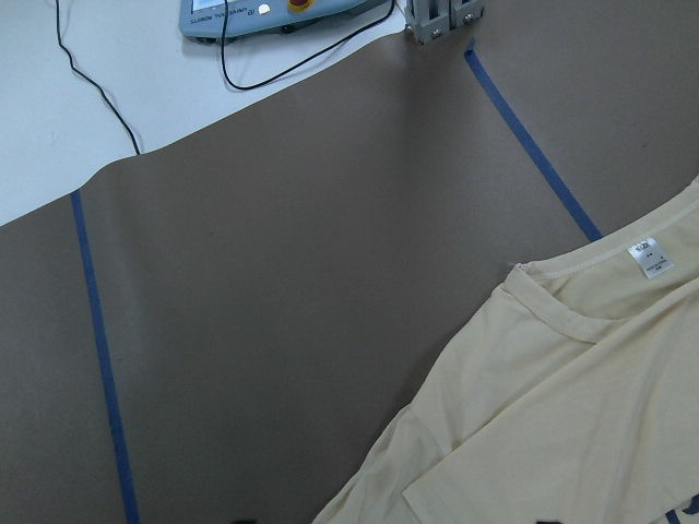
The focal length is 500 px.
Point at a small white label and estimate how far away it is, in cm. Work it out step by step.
Location: (647, 251)
Edges: (640, 243), (661, 272)
Apparent size = sqrt((661 - 640)^2 + (272 - 243)^2) = 36 px
Real size: about 2.5 cm
Depth = focal length * real size / apparent size = 500 * 2.5 / 36 = 34.7 cm
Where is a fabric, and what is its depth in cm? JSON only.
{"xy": [554, 414], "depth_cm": 33.8}
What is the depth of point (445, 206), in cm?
41.3
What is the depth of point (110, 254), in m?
0.467
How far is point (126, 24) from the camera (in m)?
0.738
